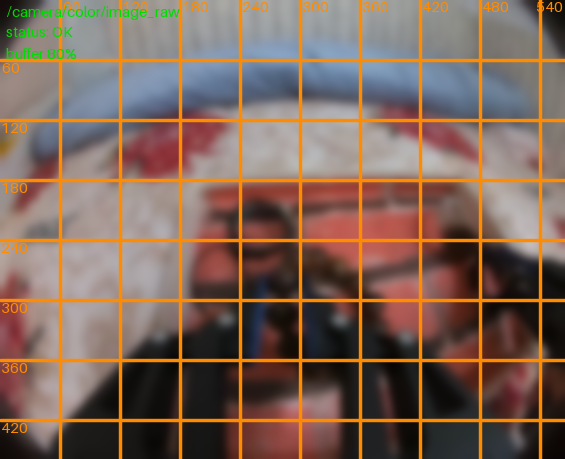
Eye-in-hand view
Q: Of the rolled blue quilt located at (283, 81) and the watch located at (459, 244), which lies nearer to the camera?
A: The watch.
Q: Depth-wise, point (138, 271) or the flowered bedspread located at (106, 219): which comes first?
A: Point (138, 271).
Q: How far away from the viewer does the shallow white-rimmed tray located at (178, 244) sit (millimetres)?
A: Around 155 mm.
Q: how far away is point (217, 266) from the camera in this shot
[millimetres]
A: Around 176 mm.
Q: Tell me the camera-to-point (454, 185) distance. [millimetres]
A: Around 227 mm.
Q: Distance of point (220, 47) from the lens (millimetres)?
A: Around 630 mm.
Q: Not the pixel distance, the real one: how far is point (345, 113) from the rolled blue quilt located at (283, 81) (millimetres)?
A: Around 165 mm.
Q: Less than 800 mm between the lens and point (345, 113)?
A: Yes.
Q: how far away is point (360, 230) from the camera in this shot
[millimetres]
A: Around 200 mm.
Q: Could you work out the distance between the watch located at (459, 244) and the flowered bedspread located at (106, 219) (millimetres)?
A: Around 409 mm.
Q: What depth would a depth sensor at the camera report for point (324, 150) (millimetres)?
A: Around 299 mm.
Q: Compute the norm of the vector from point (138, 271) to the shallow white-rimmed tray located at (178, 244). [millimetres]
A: Around 64 mm.
